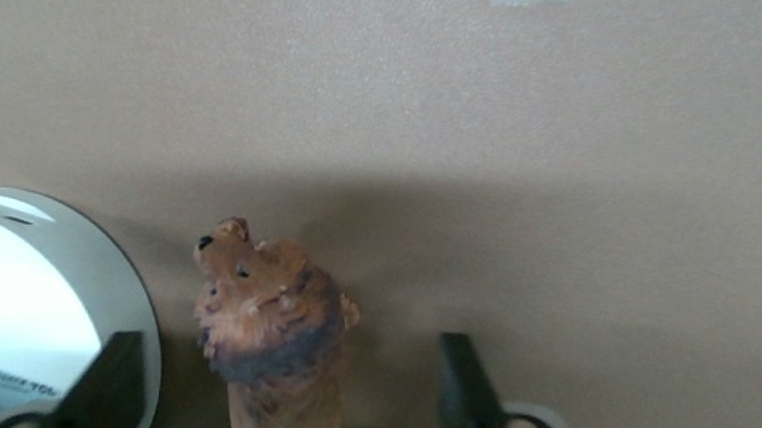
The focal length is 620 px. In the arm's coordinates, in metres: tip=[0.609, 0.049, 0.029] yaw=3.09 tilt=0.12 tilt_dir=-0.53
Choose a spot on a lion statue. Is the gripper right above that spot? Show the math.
Lion statue: at (275, 347)
Going straight down, the gripper lands at: (291, 357)
Error right in the picture ≈ 0.002 m
Error up in the picture ≈ 0.015 m
Picture right, in the arm's axes = (cos(yaw), sin(yaw)) = (cos(3.09), sin(3.09)) = (-0.999, 0.052)
Picture up, in the arm's axes = (-sin(yaw), cos(yaw)) = (-0.052, -0.999)
Move = error right · picture right + error up · picture up = 0.002 · (-0.999, 0.052) + 0.015 · (-0.052, -0.999) = (-0.003, -0.015) m
New position = tip + move = (0.609, 0.049) + (-0.003, -0.015) = (0.606, 0.034) m
Distance to move = √((-0.003)² + (-0.015)²) = 0.015 m
Lined up (within 0.02 m)? 0.015 < 0.02, so yes
